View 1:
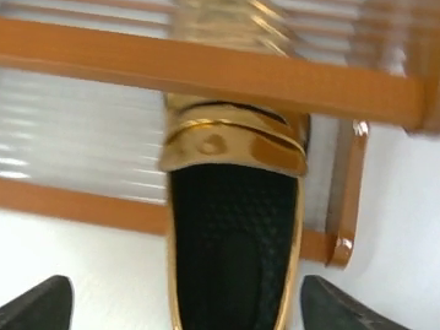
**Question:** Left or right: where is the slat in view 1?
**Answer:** Left

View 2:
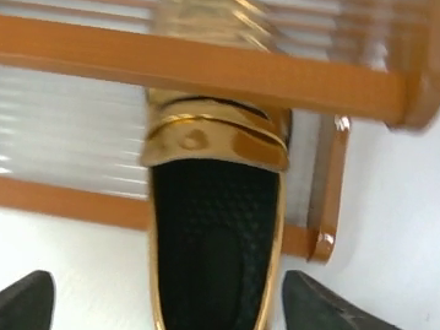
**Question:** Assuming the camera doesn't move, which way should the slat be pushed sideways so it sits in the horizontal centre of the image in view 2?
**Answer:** Right

